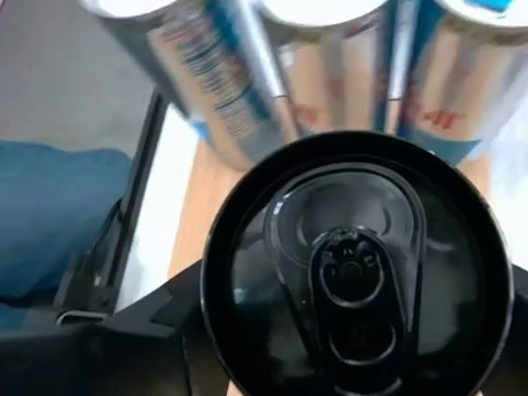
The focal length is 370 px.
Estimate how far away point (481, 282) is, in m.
0.074
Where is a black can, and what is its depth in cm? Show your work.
Pixel: (356, 281)
Edges: (203, 269), (510, 266)
Size in the image = √((510 − 203)² + (269 − 266)²) = 307 px
Physical size ≈ 5.9 cm
Distance = focal length × physical size ÷ size in the image = 370 × 5.9 ÷ 307 = 7.1 cm
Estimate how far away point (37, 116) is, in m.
1.285
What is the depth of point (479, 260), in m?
0.075
